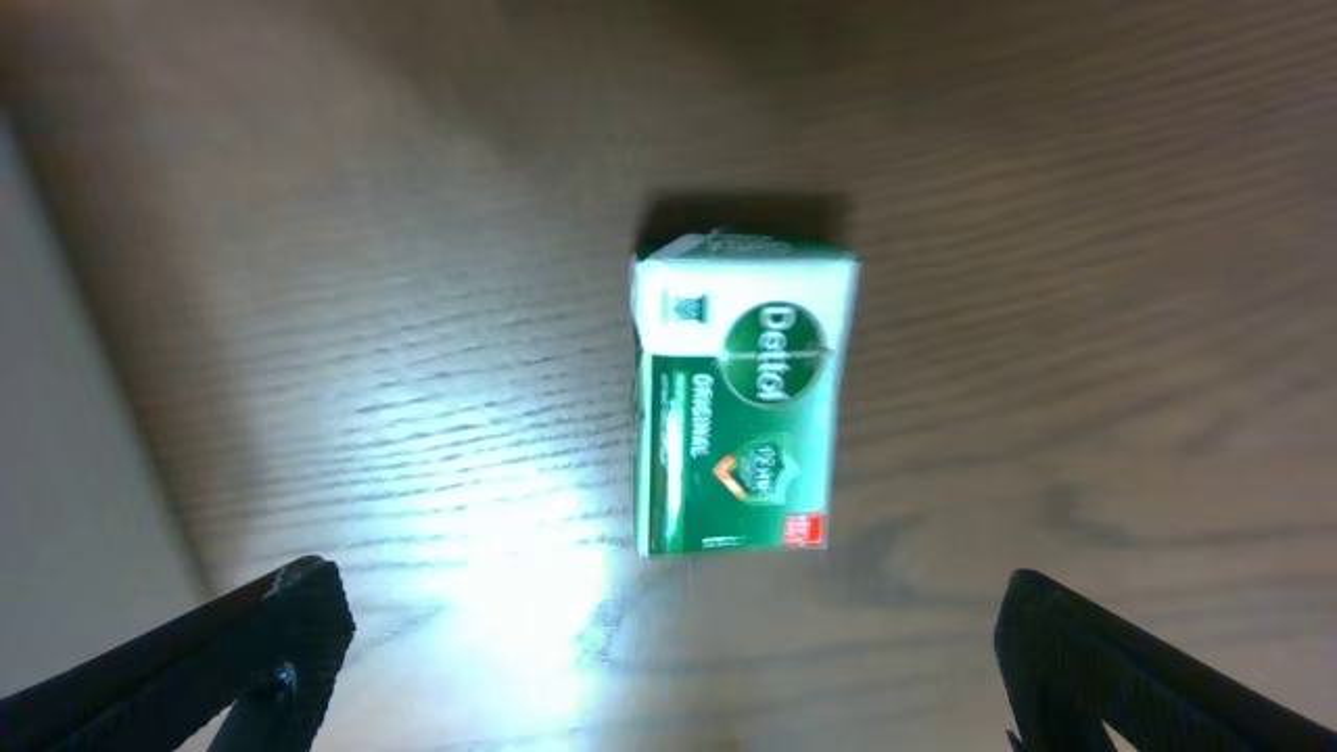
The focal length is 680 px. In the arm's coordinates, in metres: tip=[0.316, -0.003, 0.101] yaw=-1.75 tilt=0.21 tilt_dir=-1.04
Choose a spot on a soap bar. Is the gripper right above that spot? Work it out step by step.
Soap bar: at (740, 295)
Where the gripper would land: (604, 382)
Gap right in the picture ≈ 0.032 m
Gap up in the picture ≈ 0.030 m
Picture right, in the arm's axes = (cos(yaw), sin(yaw)) = (cos(-1.75), sin(-1.75)) = (-0.178, -0.984)
Picture up, in the arm's axes = (-sin(yaw), cos(yaw)) = (0.984, -0.178)
Move = gap right · picture right + gap up · picture up = 0.032 · (-0.178, -0.984) + 0.030 · (0.984, -0.178) = (0.024, -0.037) m
New position = tip + move = (0.316, -0.003) + (0.024, -0.037) = (0.340, -0.040) m
Distance to move = √(0.024² + (-0.037)²) = 0.044 m
Lined up (within 0.02 m)? 0.044 ≥ 0.02, so no
